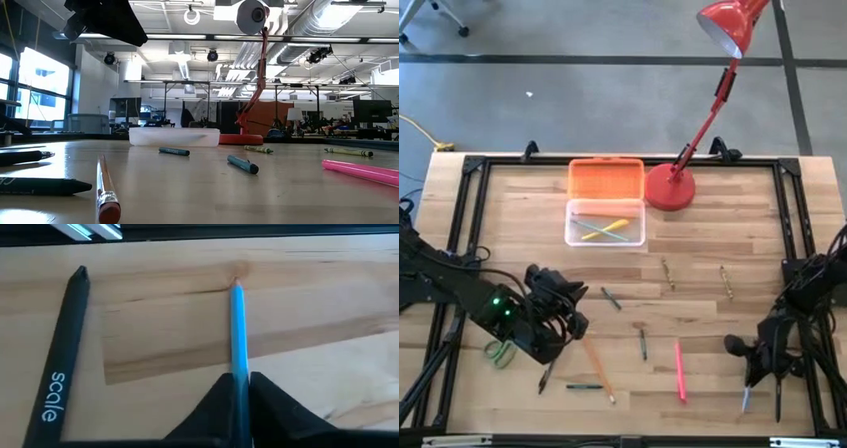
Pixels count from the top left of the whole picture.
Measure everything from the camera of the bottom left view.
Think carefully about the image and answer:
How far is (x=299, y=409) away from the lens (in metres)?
0.07

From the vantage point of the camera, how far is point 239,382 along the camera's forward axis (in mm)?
97

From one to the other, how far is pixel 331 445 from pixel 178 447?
0.073 feet

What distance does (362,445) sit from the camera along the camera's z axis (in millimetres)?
33

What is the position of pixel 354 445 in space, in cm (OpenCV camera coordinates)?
(2.1, 1.5, 3.3)

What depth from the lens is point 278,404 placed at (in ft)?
0.24

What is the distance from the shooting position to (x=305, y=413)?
2.61 inches

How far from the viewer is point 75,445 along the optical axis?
1.41 inches

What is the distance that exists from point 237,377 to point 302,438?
5.2 centimetres

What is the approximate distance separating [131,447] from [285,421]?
4.1cm

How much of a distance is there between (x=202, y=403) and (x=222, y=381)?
1.8 cm

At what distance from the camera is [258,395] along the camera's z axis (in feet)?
0.27

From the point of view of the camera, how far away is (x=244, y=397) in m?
0.09

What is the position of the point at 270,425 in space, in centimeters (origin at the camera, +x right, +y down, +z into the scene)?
(1.9, 2.4, 6.7)
